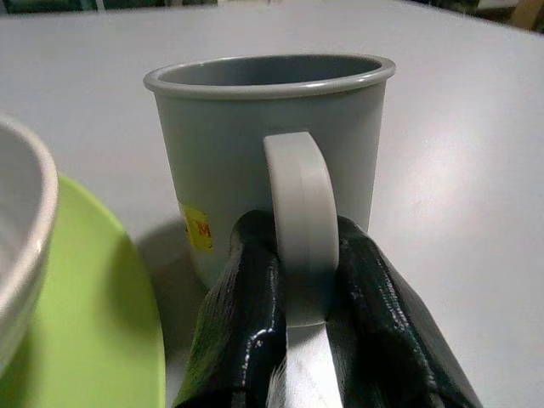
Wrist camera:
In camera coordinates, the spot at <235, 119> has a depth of 9 centimetres.
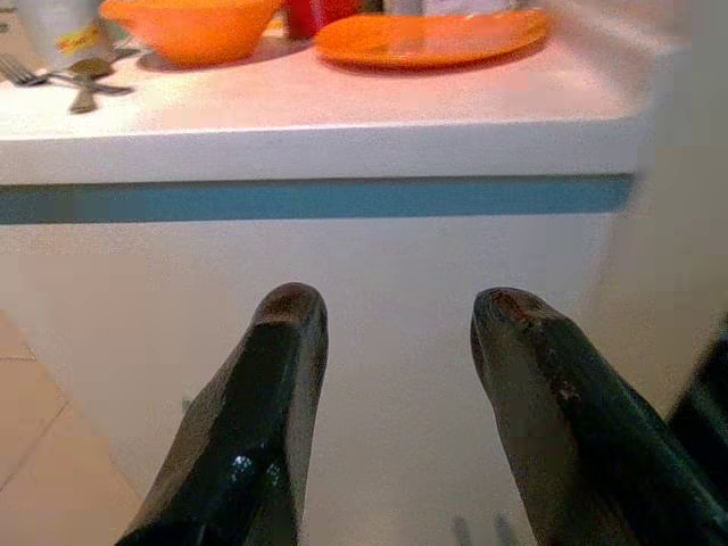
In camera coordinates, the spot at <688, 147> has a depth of 26 centimetres.
